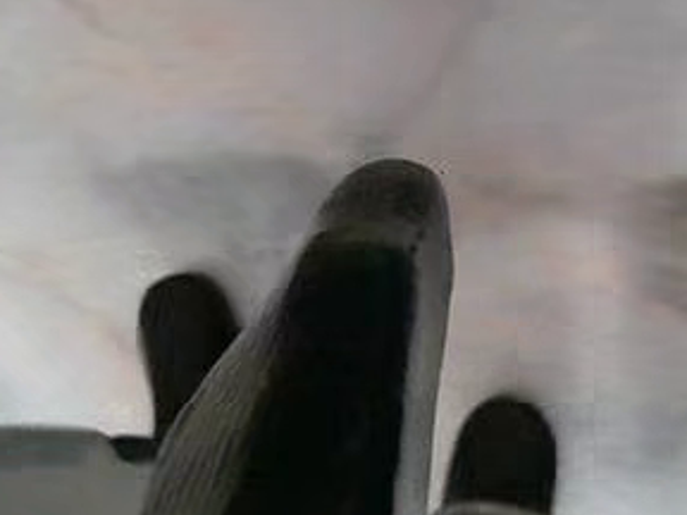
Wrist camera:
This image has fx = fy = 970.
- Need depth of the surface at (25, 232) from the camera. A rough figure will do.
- About 72 centimetres.
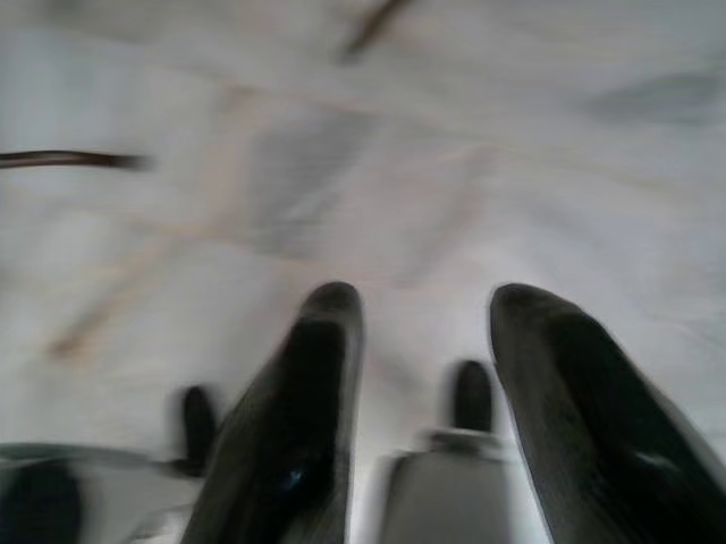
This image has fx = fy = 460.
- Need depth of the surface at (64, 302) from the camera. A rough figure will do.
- About 76 centimetres.
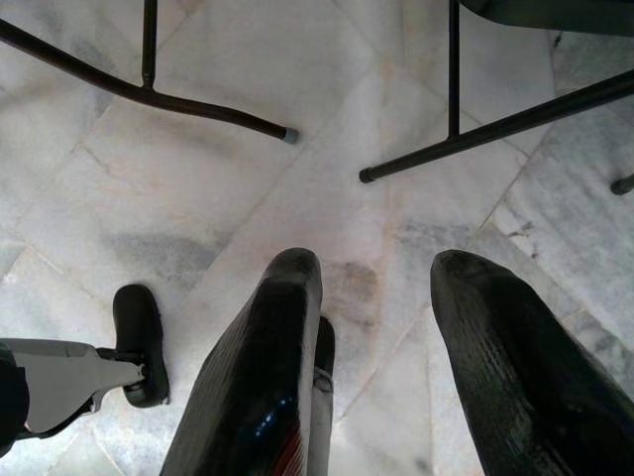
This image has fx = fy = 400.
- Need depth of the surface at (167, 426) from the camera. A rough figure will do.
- About 63 centimetres.
